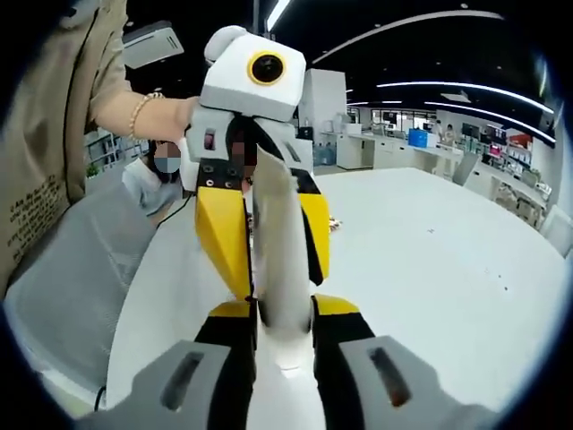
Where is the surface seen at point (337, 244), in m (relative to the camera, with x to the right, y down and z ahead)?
(0.093, 0.052, 0.321)

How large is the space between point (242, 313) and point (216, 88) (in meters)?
0.141

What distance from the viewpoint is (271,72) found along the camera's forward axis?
10.2 centimetres

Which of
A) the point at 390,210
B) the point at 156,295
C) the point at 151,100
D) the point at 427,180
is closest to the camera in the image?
the point at 151,100

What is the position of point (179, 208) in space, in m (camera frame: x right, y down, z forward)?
(-0.329, -0.021, 0.529)

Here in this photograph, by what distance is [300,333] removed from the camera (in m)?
0.082

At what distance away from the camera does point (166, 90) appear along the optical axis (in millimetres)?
3312

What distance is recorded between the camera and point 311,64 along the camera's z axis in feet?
11.487

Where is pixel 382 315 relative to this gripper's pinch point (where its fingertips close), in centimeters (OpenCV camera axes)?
(10.6, 6.5, 5.1)

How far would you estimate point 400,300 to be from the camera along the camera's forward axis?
19.2 centimetres

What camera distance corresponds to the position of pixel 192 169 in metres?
0.105

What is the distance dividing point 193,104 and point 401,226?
41.9cm

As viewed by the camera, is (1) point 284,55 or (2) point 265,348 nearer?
(1) point 284,55

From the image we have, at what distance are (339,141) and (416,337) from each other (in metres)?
3.908

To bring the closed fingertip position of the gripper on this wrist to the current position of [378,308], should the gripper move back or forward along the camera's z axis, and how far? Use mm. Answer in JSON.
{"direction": "forward", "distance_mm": 62}

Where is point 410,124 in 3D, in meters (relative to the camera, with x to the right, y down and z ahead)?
(3.780, -2.719, 4.221)

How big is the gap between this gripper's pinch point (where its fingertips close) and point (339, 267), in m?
0.159

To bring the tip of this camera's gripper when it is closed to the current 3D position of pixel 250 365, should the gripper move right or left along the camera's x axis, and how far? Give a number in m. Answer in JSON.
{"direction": "left", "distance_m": 0.024}

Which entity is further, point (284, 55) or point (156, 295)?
point (156, 295)

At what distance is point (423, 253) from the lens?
26.1cm

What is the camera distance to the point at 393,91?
3.974m

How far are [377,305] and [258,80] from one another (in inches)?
10.27

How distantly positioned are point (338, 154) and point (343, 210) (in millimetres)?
3639

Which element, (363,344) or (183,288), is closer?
(363,344)

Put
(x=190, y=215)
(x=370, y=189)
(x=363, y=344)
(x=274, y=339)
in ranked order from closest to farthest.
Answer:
(x=363, y=344), (x=274, y=339), (x=190, y=215), (x=370, y=189)

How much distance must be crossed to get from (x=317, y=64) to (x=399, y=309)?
5126mm

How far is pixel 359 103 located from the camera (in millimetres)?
4718
